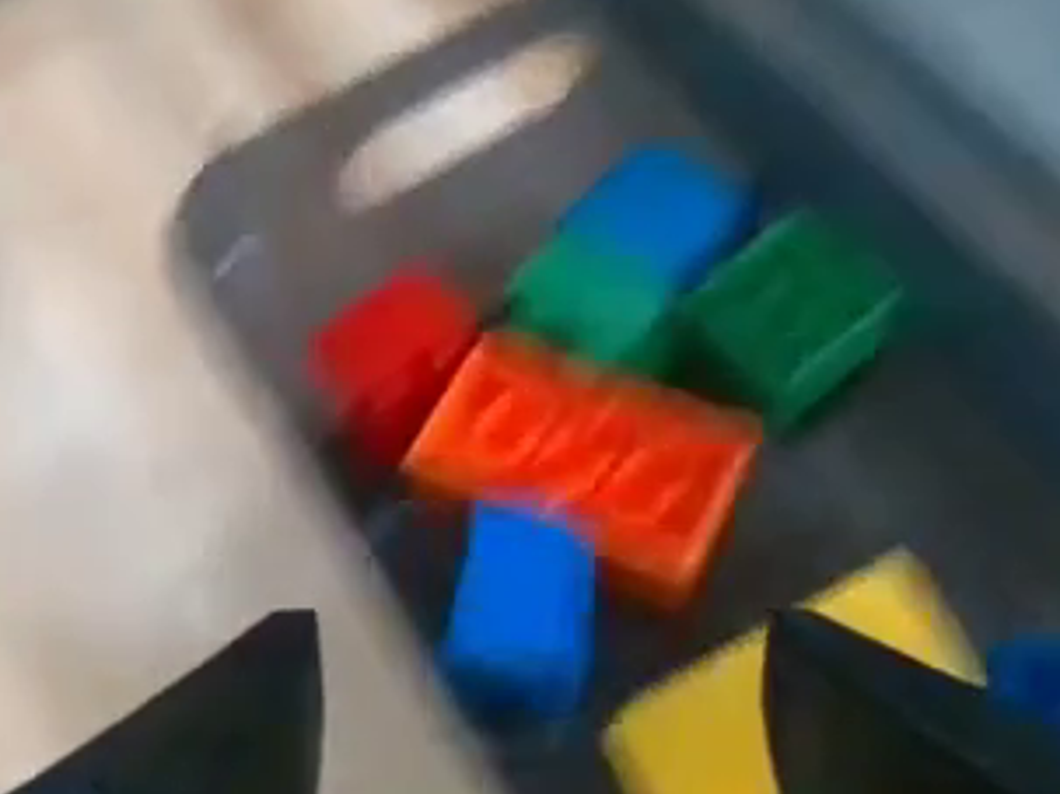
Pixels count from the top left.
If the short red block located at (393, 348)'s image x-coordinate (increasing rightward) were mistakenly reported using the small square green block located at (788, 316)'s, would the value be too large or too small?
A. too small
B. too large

B.

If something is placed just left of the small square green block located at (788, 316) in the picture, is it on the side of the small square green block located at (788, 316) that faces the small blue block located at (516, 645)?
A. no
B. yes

B.

